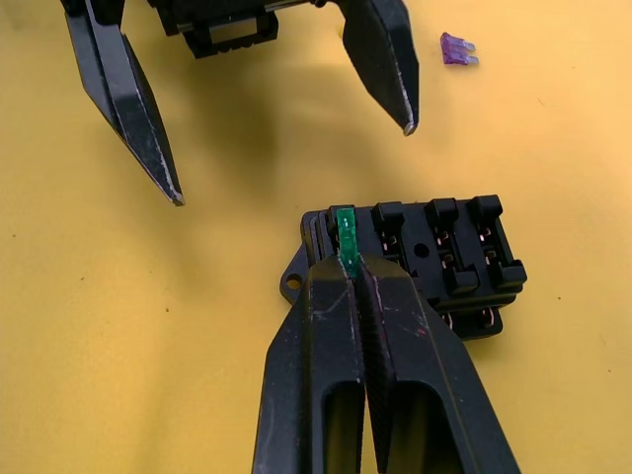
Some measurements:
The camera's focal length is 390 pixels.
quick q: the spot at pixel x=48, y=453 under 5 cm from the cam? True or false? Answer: False
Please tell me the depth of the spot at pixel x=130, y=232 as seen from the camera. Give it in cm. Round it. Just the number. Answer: 14
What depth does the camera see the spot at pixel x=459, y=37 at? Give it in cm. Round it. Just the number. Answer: 21
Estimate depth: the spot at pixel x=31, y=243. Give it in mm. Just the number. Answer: 133
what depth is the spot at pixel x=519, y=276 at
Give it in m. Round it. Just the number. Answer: 0.13
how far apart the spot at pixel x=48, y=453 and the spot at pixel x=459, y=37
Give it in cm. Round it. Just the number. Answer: 25
